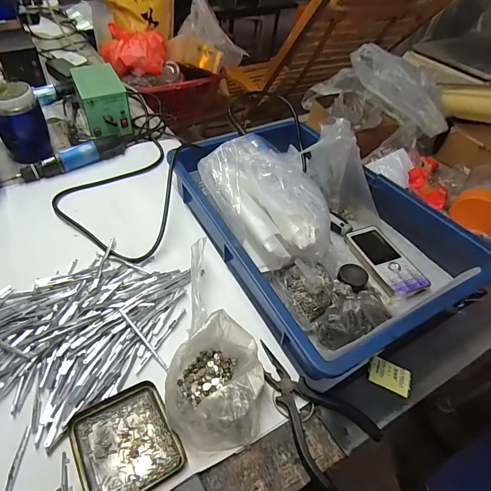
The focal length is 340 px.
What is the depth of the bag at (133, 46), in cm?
91.6
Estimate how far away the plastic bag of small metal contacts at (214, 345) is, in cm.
40.6
